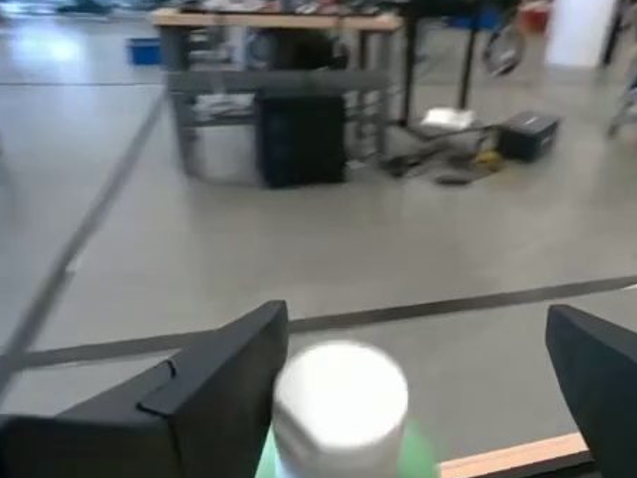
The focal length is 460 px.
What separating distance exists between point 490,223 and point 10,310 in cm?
197.9

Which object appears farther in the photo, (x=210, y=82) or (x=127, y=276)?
(x=210, y=82)

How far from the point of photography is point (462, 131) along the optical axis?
300.0 cm

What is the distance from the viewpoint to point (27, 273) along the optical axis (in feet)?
6.224

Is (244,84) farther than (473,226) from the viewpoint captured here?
Yes

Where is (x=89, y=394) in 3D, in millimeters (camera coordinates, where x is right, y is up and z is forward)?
(-637, -437, 1375)

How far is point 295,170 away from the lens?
98.27 inches

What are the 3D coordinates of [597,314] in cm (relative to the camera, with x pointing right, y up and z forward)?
(104.0, -28.3, 159.8)

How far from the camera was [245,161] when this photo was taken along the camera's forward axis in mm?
2823

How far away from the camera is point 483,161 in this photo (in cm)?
283.0

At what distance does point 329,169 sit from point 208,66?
0.857 meters

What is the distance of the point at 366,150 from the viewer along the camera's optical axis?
2.865m

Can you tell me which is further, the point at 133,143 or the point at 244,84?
the point at 133,143

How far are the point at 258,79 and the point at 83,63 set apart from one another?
2.782 metres

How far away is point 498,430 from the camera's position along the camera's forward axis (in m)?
1.224

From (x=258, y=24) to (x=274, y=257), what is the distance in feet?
3.819

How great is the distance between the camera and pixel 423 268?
6.167 feet

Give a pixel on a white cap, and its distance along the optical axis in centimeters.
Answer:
(339, 398), 9.1 centimeters
